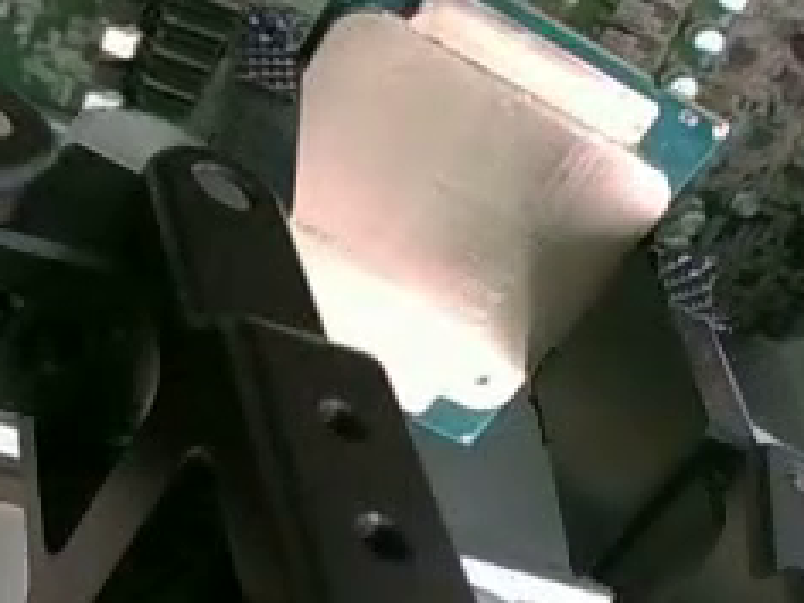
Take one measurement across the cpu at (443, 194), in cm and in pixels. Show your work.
Real span ≈ 4.0 cm
Endpoints: (298, 107), (599, 289)
Span in the image = √((599 − 298)² + (289 − 107)²) = 352 px
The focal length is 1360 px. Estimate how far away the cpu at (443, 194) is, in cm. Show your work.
Distance from the camera = focal length × real span / span in the image = 1360 × 4.0 / 352 = 15.5 cm
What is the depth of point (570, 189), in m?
0.15
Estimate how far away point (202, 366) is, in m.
0.09
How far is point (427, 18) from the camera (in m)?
0.14
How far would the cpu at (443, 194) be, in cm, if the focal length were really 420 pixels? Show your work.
Distance from the camera = focal length × real span / span in the image = 420 × 4.0 / 352 = 4.8 cm
